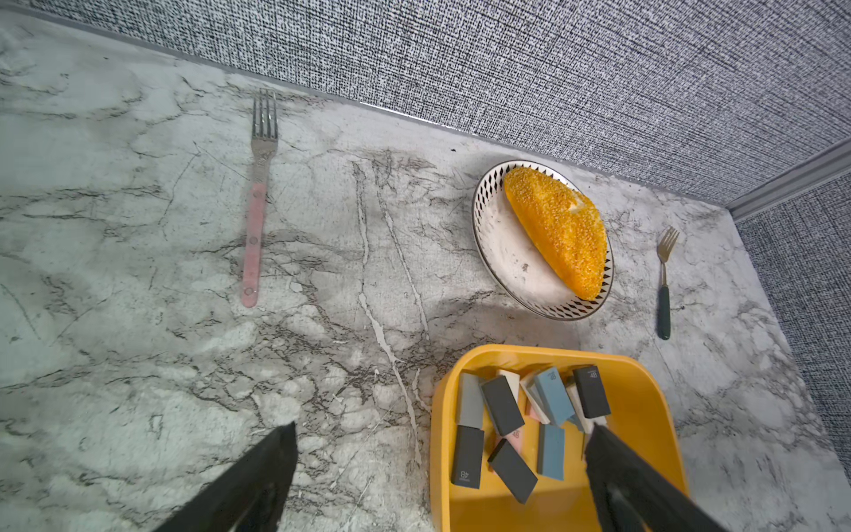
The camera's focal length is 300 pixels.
To reach the patterned plate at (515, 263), the hand has to go right.
In the pointing direction, the distance still to close between the jaws and the patterned plate is 26.3 centimeters.
